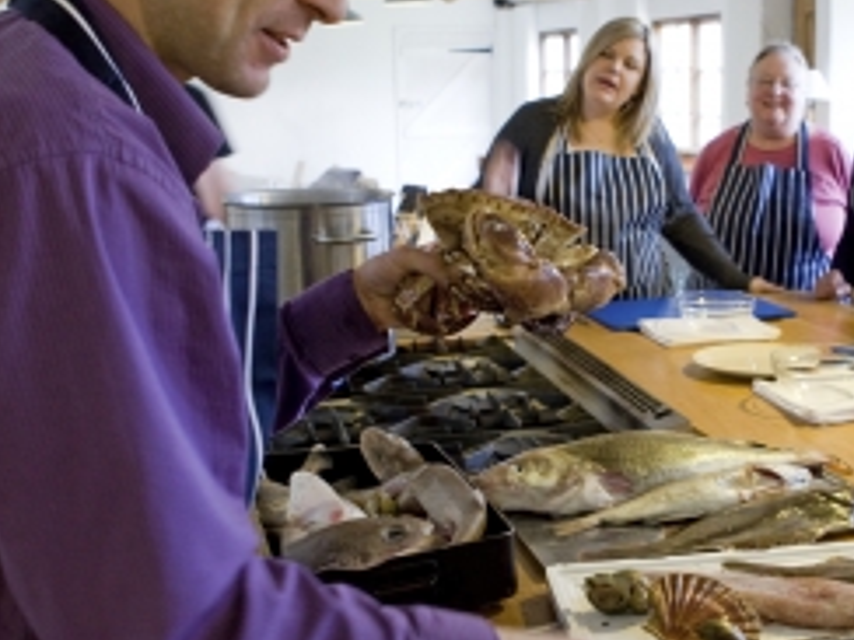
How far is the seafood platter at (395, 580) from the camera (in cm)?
160.4
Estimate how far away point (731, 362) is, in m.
2.841
